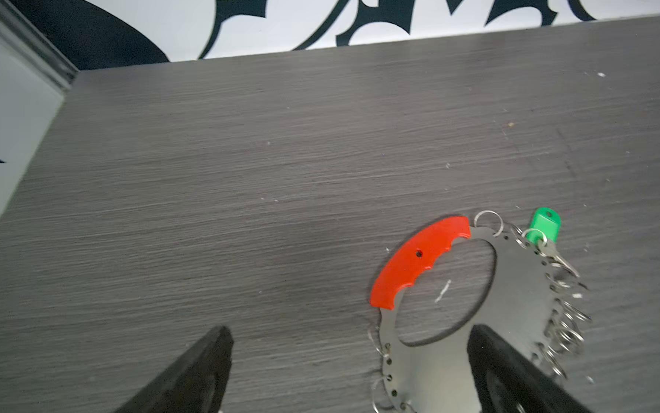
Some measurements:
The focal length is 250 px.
**How far does the camera sit from the point at (385, 86)? Measure in mm. No need to be exact.**
Approximately 318 mm.

**Find the depth of the point at (251, 276). Measure in mm. No need to be exact.**
Approximately 222 mm.

**Is the point at (391, 256) further away from the camera than the point at (134, 147)? Return a boolean.**
False

**Tell me the distance from the camera to the point at (332, 182). Measure in mm. No need to be exact.**
Approximately 259 mm.

**I want to know how far the point at (552, 67) is from the camera. Measure in mm. No need to be exact.**
Approximately 311 mm.

**Report the depth value at the point at (577, 396). Measure in mm. No need to be exact.**
Approximately 167 mm.

